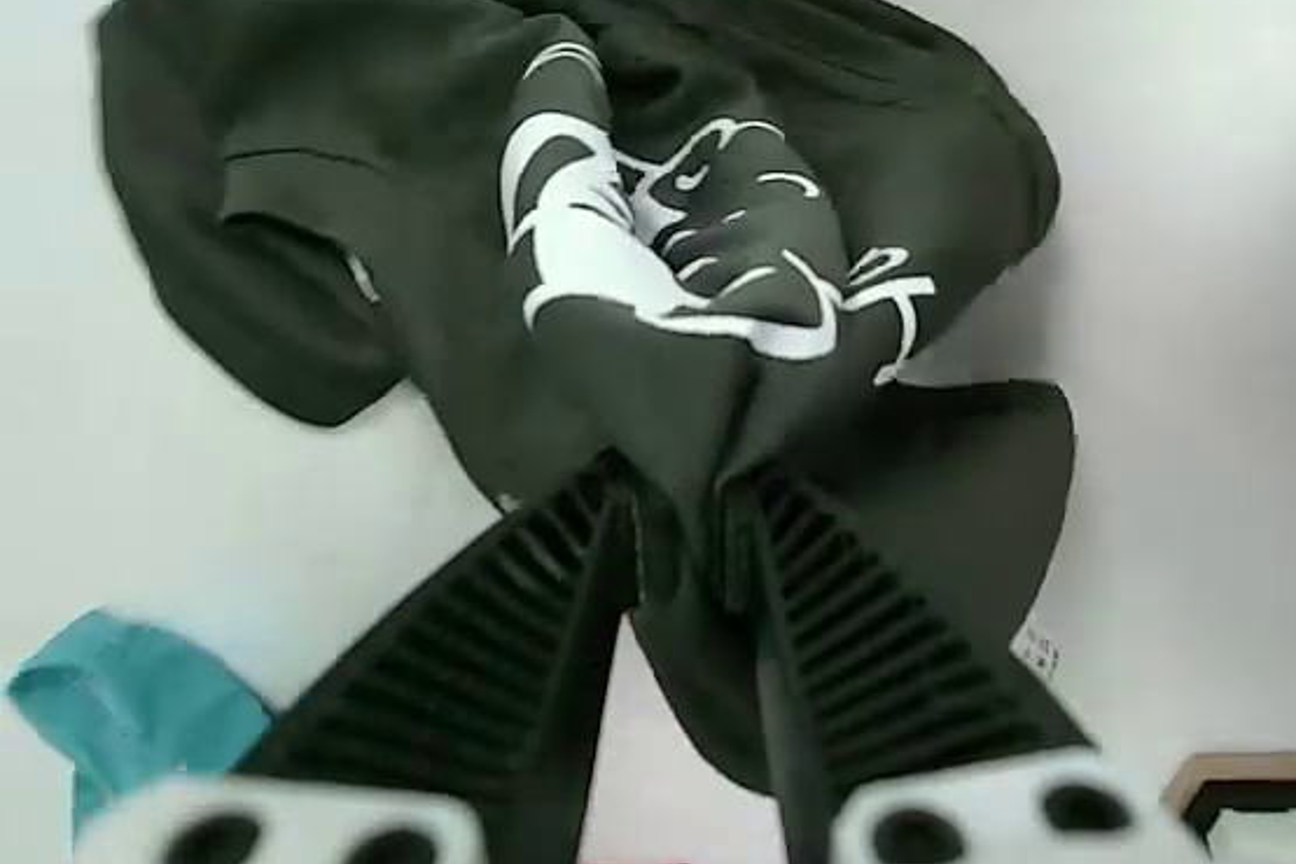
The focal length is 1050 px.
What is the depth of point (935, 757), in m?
0.083
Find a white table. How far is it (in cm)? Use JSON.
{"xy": [1264, 45], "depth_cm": 24.3}
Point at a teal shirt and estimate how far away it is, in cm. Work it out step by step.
Location: (129, 694)
Edges: (47, 742), (220, 660)
Span in the image = sqrt((220 - 47)**2 + (742 - 660)**2) = 191 px
Real span ~ 5.3 cm
Depth = focal length * real span / span in the image = 1050 * 5.3 / 191 = 29.1 cm
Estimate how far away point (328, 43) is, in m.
0.250
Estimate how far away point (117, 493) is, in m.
0.307
